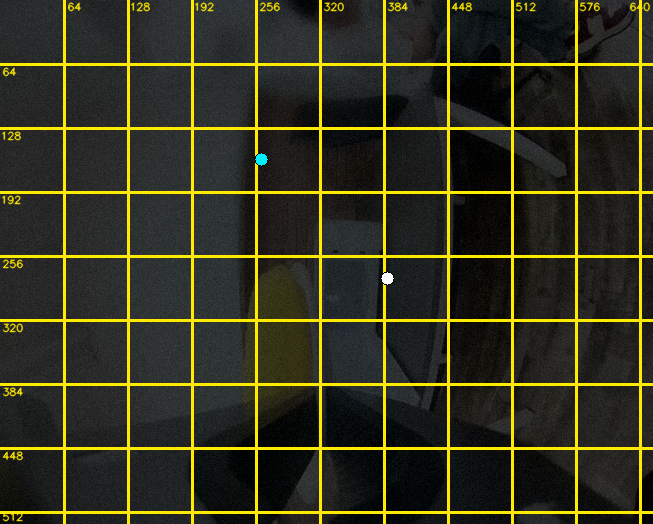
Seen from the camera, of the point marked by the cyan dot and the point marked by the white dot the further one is the point marked by the cyan dot.
